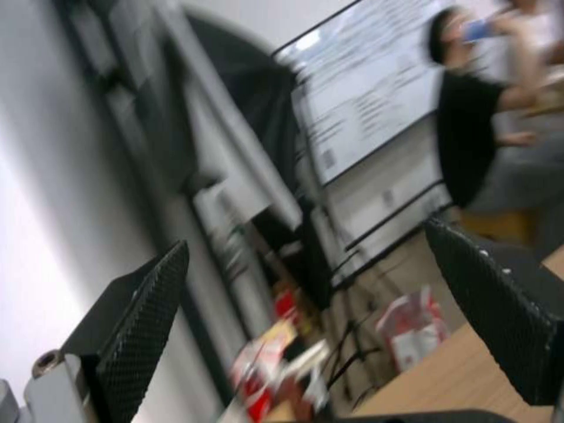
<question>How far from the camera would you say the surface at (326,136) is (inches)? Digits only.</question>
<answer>99.2</answer>
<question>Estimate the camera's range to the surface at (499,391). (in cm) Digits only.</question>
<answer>42.8</answer>
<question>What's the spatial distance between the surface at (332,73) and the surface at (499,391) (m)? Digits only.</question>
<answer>2.413</answer>
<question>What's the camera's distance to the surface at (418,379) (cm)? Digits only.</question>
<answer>53.9</answer>
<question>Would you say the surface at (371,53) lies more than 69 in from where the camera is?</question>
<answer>Yep</answer>
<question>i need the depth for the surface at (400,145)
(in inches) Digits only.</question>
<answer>111.4</answer>
